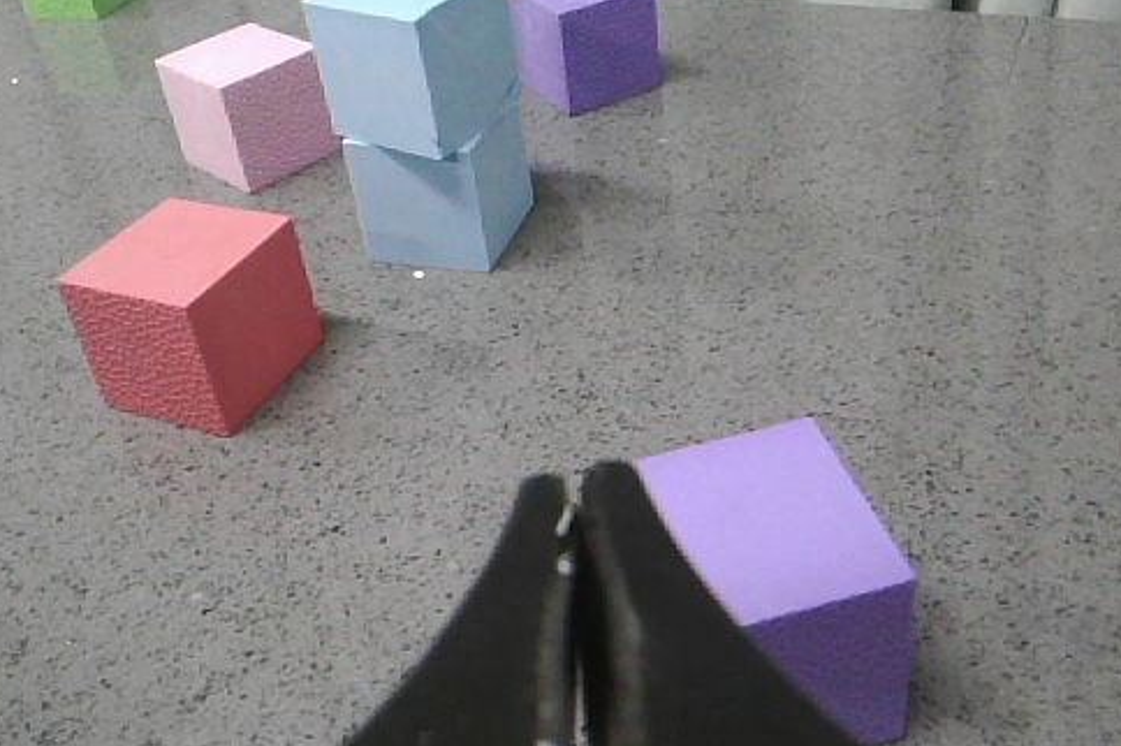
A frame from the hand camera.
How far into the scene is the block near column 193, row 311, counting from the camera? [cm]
39.7
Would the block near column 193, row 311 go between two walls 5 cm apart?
No
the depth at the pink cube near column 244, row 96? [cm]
56.1
